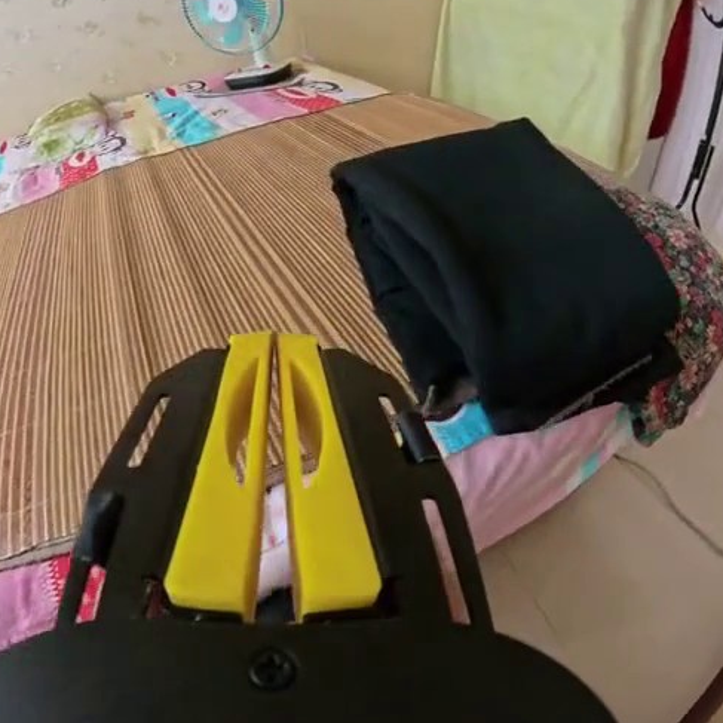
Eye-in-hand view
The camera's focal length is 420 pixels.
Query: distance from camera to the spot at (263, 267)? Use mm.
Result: 479 mm.
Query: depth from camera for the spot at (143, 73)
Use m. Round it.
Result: 1.12 m.
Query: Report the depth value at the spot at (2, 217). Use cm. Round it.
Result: 60 cm.
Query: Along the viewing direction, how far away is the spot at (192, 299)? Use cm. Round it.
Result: 44 cm.
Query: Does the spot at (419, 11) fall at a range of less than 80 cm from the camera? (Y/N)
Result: N.
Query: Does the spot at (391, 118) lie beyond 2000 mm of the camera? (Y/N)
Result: N.
